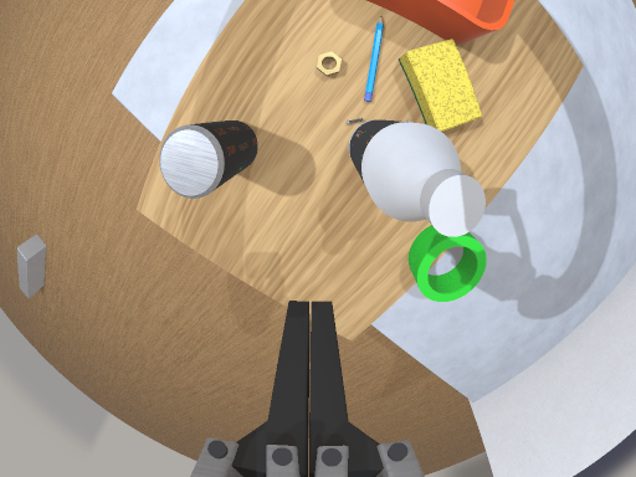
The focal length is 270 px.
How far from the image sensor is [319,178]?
328mm

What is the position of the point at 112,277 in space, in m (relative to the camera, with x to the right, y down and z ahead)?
(-1.207, 0.230, 1.232)

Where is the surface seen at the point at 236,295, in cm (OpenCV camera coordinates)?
(-38.9, 27.0, 121.8)

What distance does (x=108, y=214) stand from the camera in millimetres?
1054

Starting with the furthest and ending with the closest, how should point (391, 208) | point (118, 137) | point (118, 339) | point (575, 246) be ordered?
point (118, 339)
point (118, 137)
point (575, 246)
point (391, 208)

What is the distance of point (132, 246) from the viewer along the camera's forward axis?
1.129 metres

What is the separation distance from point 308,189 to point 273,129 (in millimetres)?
87

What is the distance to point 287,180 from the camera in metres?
0.330

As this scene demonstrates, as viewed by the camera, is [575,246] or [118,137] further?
[118,137]

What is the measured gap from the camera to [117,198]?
1.016 metres

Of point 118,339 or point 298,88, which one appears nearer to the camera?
point 298,88

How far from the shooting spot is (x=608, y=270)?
373 mm

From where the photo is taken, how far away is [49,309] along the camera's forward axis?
58.69 inches

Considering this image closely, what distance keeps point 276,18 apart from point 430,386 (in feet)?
6.587

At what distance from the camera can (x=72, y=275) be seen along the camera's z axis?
49.62 inches

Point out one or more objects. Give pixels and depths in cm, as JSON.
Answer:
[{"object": "nut", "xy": [332, 57], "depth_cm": 25.4}, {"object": "sponge", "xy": [441, 85], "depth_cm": 23.5}, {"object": "bottle", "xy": [408, 172], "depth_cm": 13.6}, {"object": "can", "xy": [206, 155], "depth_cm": 19.9}, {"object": "pencil", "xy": [374, 60], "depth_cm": 25.3}]

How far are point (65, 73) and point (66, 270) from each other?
49.58 inches

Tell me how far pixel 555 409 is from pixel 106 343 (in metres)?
2.603
